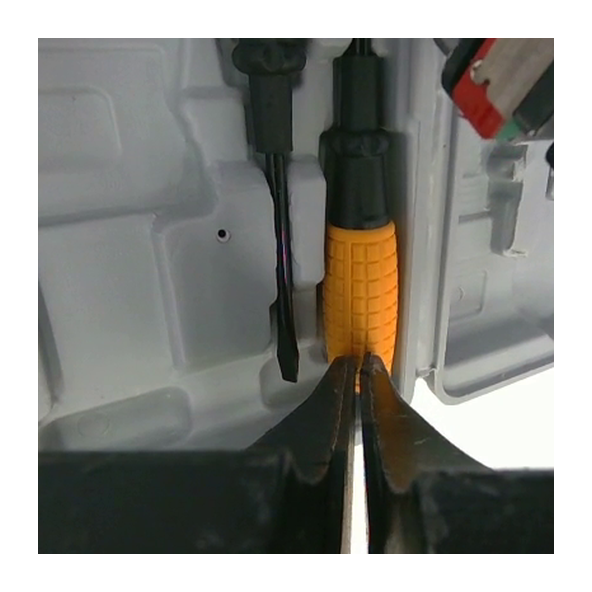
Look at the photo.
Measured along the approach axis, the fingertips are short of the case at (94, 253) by 7 mm.
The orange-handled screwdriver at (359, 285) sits 24 mm from the gripper's fingertips.
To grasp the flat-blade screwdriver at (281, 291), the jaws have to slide left.
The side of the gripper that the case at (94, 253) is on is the left.
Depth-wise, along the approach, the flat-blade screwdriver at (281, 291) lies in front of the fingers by 14 mm.
